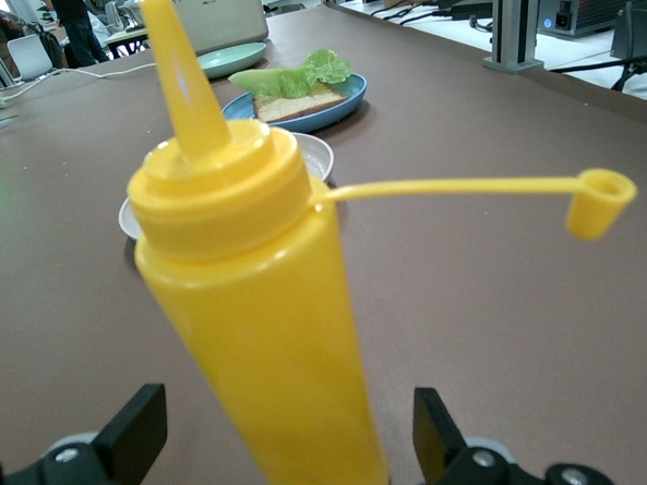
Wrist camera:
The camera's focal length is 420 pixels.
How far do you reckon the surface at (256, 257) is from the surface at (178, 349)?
Measured in 3D, the distance from the surface at (256, 257) to the surface at (178, 349) is 20.2 cm.
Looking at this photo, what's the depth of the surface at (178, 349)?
From the lens, the surface at (178, 349) is about 25.8 cm away.
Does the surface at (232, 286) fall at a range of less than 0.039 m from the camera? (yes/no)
no
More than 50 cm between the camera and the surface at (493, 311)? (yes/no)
no
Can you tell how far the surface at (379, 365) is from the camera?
The z-distance from the camera to the surface at (379, 365) is 22.0 cm.
